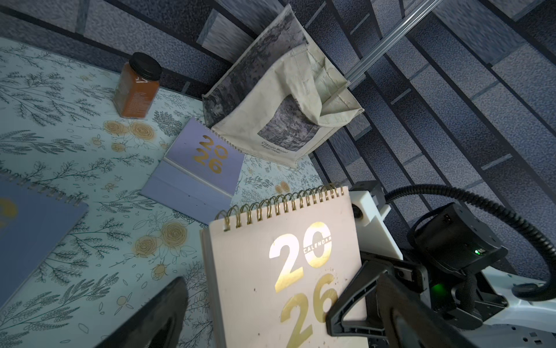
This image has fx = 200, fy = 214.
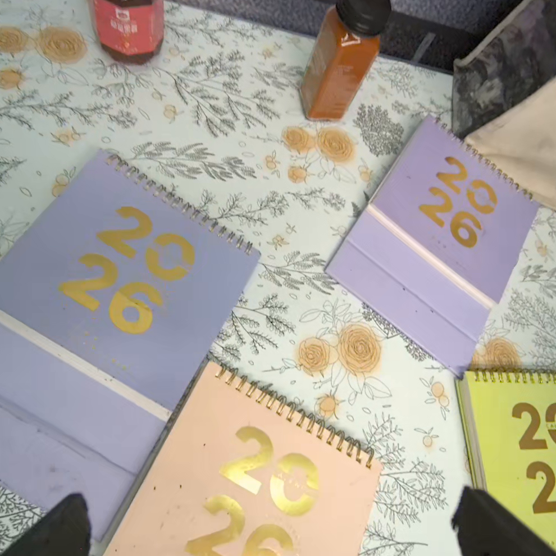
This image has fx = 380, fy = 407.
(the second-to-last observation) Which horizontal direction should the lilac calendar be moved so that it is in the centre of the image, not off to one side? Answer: right
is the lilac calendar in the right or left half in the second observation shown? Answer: right
